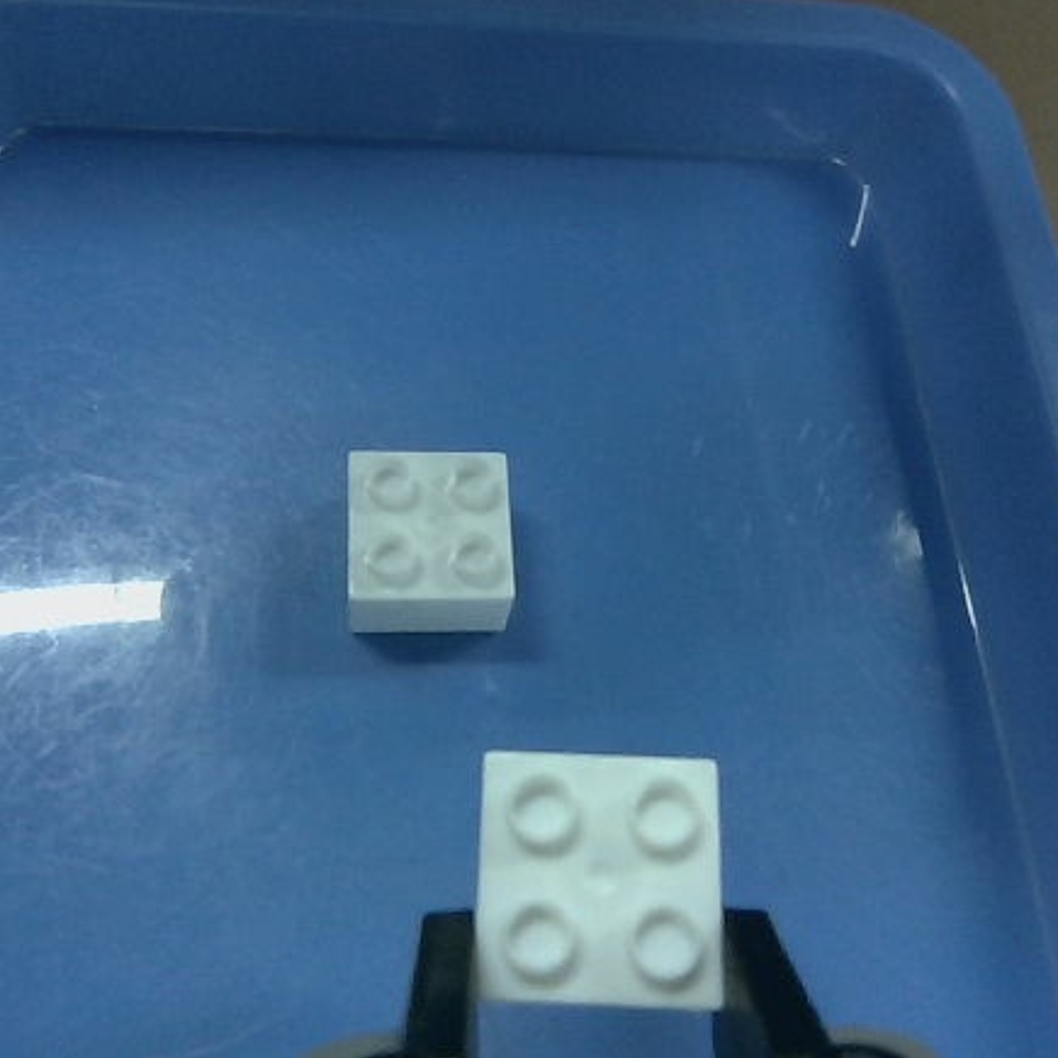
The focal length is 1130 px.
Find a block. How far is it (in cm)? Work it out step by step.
Location: (599, 852)
Edge pixels: (597, 1003), (607, 757)
Apparent size = √((607 − 597)² + (1003 − 757)²) = 246 px
Real size ≈ 3.1 cm
Distance from the camera = focal length × real size ÷ apparent size = 1130 × 3.1 ÷ 246 = 14.2 cm
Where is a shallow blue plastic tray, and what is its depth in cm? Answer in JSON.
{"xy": [98, 828], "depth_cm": 21.1}
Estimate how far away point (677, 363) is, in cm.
26.7
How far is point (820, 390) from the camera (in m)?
0.269
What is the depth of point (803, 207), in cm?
29.0
